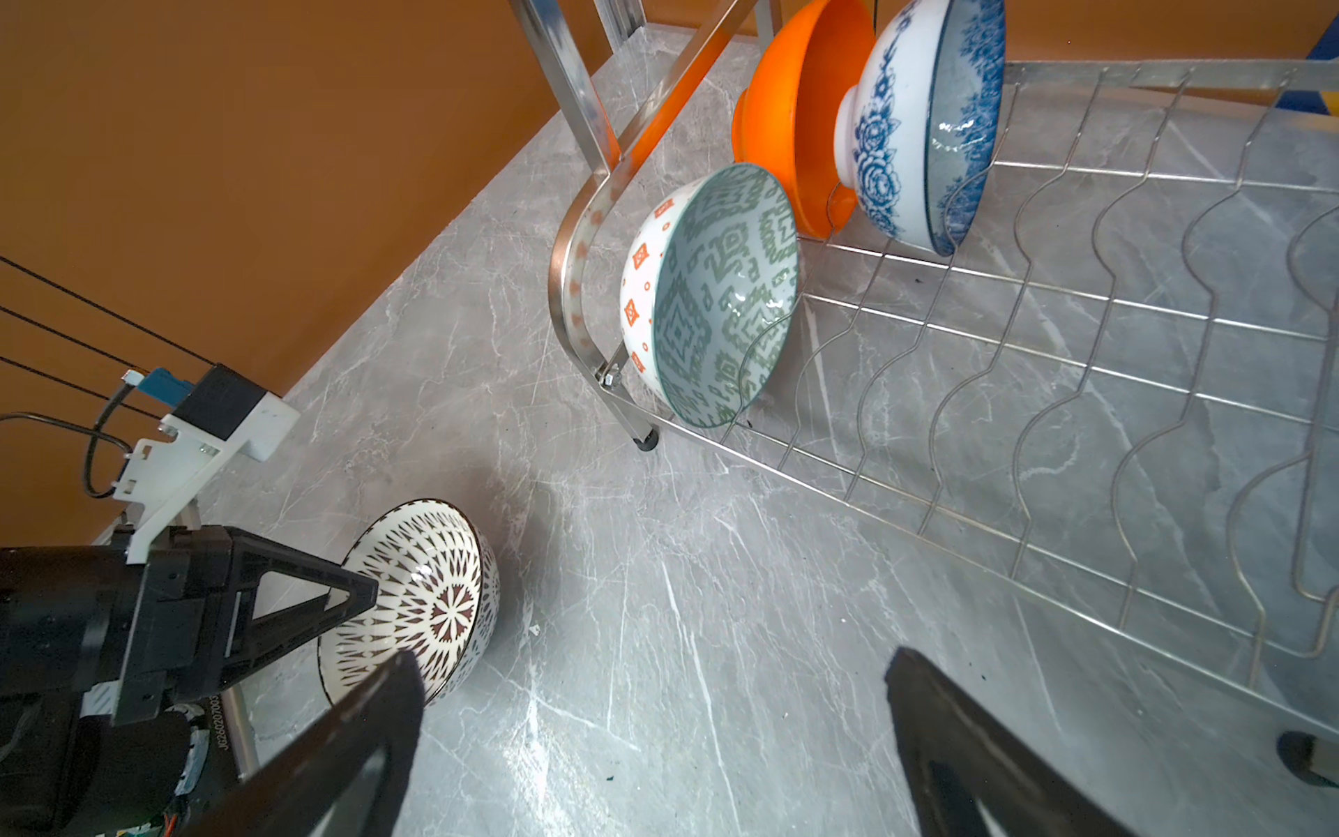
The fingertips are 0.18m off the work surface.
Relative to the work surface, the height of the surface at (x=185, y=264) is 0.11m.
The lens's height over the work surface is 0.28m.
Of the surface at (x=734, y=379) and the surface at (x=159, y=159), the surface at (x=734, y=379) is lower.
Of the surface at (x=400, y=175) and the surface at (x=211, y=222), the surface at (x=400, y=175) is lower.
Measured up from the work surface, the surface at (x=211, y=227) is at 0.12m.
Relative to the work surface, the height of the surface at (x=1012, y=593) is 0.00m.
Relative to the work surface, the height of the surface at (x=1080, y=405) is 0.00m.
